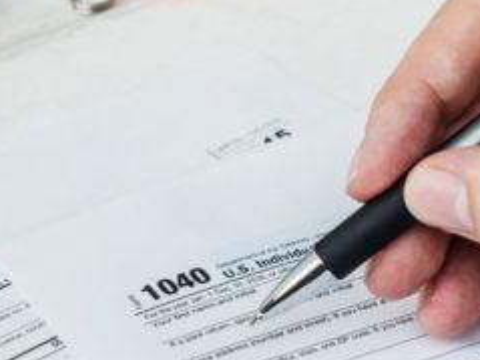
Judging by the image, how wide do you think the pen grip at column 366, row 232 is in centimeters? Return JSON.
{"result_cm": 0.9}
